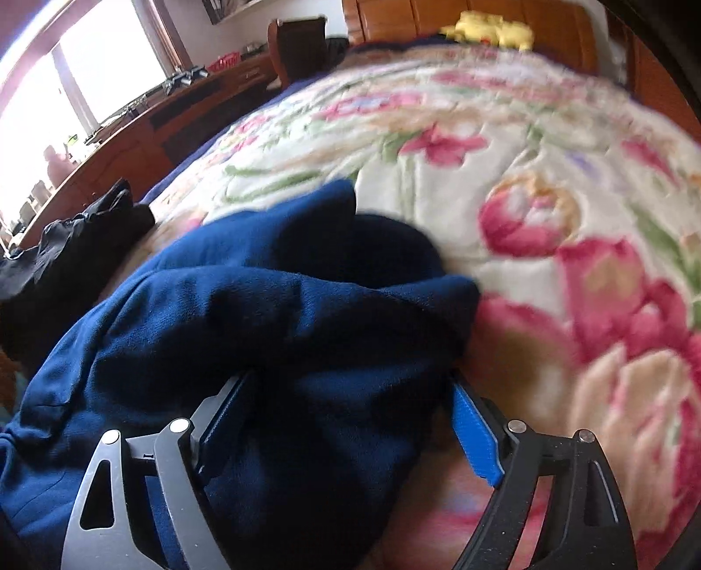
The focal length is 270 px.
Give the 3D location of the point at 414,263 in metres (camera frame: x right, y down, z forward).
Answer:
(0.044, -0.023, 0.170)

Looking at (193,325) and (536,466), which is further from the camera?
(193,325)

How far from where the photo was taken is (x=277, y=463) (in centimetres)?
9.9

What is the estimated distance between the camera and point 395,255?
16.9cm

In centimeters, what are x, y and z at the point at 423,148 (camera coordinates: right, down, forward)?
(9.8, -19.3, 29.6)

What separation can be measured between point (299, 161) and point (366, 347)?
33.7 centimetres

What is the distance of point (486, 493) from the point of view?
0.307 ft

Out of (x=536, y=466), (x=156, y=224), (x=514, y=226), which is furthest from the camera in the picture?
(x=156, y=224)

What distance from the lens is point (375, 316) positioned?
112mm

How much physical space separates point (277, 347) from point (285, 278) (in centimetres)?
3.0

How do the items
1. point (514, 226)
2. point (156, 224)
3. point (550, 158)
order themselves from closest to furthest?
point (514, 226) < point (550, 158) < point (156, 224)

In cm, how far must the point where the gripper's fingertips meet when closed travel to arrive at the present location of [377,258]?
7.5

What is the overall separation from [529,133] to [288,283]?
41.6cm

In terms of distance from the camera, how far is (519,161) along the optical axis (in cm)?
24.0

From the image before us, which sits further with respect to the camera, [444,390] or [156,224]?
[156,224]

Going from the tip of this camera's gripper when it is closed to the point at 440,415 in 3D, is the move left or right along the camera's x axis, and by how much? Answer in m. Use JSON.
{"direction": "right", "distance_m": 0.047}

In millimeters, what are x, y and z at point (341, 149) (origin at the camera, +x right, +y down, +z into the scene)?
(-8, -216, 346)

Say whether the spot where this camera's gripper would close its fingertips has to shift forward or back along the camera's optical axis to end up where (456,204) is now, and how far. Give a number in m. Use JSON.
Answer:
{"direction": "forward", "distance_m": 0.092}

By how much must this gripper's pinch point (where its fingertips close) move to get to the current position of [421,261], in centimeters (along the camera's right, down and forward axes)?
(4.8, -6.1, 4.2)

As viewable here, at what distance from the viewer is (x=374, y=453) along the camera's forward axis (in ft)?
0.34

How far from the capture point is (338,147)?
1.152 ft

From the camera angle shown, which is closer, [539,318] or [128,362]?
[128,362]

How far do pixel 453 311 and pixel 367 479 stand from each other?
87mm

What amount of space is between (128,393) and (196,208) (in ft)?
1.19

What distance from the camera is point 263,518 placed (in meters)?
0.08

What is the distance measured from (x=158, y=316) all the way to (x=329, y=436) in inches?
3.84

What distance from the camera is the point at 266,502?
8.9cm
